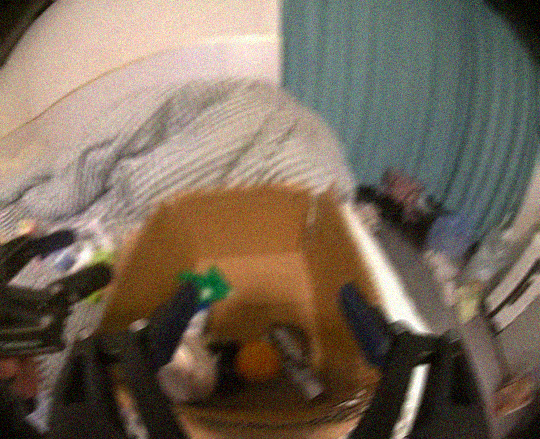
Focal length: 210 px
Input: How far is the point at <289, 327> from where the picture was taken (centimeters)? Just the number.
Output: 25.2
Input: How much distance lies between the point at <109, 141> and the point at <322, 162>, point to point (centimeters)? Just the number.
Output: 48.6
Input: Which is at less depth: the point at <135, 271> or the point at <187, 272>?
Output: point at <135, 271>
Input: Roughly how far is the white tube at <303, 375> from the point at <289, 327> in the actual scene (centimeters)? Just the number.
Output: 6.9
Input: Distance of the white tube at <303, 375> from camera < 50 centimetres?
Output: yes
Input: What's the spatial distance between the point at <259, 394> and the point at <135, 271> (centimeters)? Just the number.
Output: 22.0
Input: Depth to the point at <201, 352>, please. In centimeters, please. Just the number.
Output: 18.6
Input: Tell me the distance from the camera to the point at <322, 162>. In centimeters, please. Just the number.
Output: 44.5
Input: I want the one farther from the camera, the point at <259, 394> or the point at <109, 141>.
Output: point at <109, 141>
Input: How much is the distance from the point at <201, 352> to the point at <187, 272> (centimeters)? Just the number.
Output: 17.9
